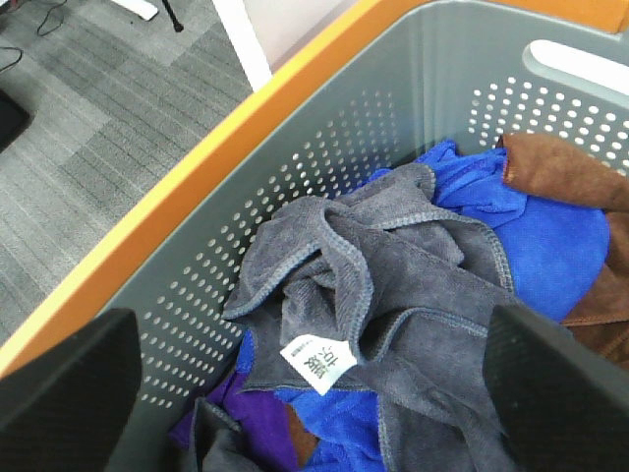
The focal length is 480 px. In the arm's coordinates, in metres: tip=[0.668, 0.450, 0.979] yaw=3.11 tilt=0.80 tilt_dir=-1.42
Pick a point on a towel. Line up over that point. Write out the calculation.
Towel: at (393, 286)
Where the gripper would land: (367, 396)
Gap right in the image ~ 0.020 m
Gap up in the image ~ 0.049 m
Image right, in the arm's axes = (cos(yaw), sin(yaw)) = (cos(3.11), sin(3.11)) = (-1.000, 0.032)
Image up, in the arm's axes = (-sin(yaw), cos(yaw)) = (-0.032, -1.000)
Move = gap right * image right + gap up * image up = 0.020 * (-1.000, 0.032) + 0.049 * (-0.032, -1.000) = (-0.022, -0.048) m
New position = tip + move = (0.668, 0.450) + (-0.022, -0.048) = (0.646, 0.402) m
Distance to move = sqrt((-0.022)**2 + (-0.048)**2) = 0.053 m
Lined up before moving (within 0.02 m)? 0.053 >= 0.02, so no
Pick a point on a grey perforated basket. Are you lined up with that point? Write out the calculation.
Grey perforated basket: at (324, 156)
Where the gripper would land: (367, 396)
Gap right in the image ~ -0.019 m
Gap up in the image ~ 0.143 m
Image right, in the arm's axes = (cos(yaw), sin(yaw)) = (cos(3.11), sin(3.11)) = (-1.000, 0.032)
Image up, in the arm's axes = (-sin(yaw), cos(yaw)) = (-0.032, -1.000)
Move = gap right * image right + gap up * image up = -0.019 * (-1.000, 0.032) + 0.143 * (-0.032, -1.000) = (0.014, -0.144) m
New position = tip + move = (0.668, 0.450) + (0.014, -0.144) = (0.682, 0.306) m
Distance to move = sqrt(0.014**2 + (-0.144)**2) = 0.145 m
Lined up (within 0.02 m)? 0.145 >= 0.02, so no
